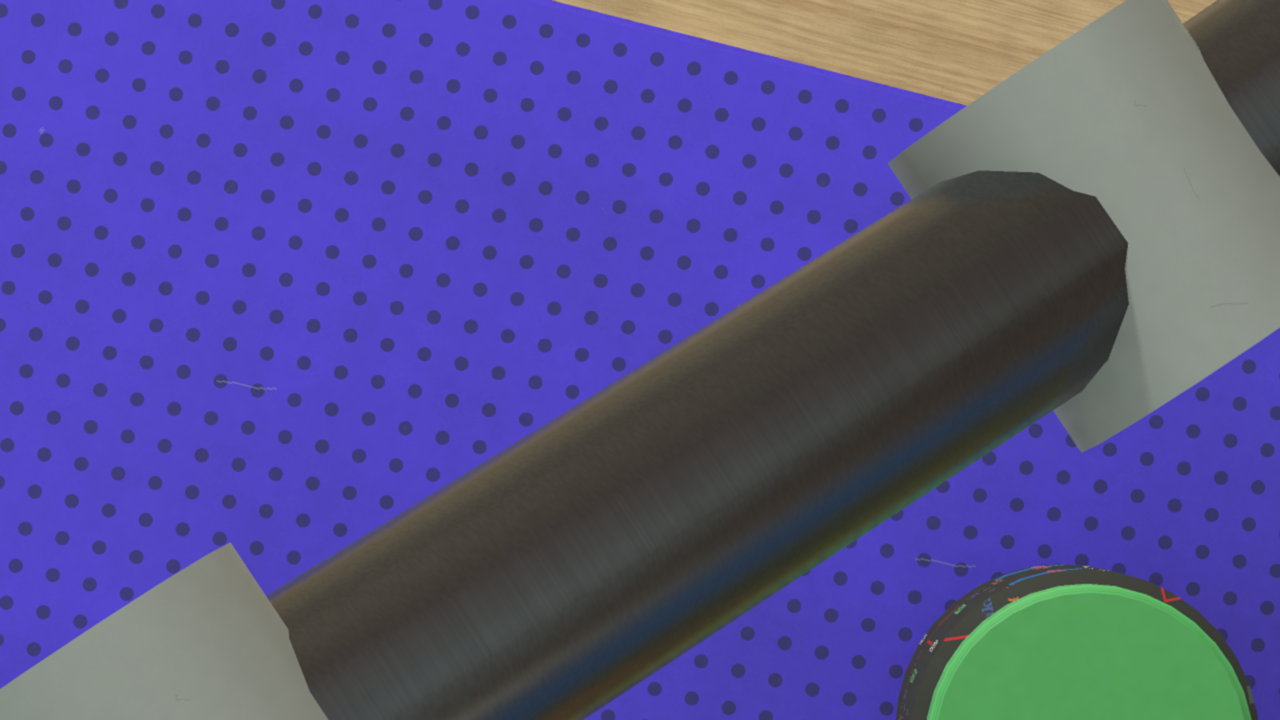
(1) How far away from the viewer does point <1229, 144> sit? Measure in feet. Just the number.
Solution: 3.5
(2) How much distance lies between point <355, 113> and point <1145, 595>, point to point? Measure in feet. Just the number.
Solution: 0.9
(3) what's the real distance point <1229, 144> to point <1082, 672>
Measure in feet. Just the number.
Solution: 1.0
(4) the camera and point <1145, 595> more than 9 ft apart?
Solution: No.
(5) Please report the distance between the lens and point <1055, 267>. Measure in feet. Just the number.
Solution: 3.4
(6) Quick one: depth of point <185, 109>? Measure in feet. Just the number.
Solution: 4.7
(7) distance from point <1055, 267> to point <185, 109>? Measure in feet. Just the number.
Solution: 1.5
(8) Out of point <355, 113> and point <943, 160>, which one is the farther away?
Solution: point <355, 113>
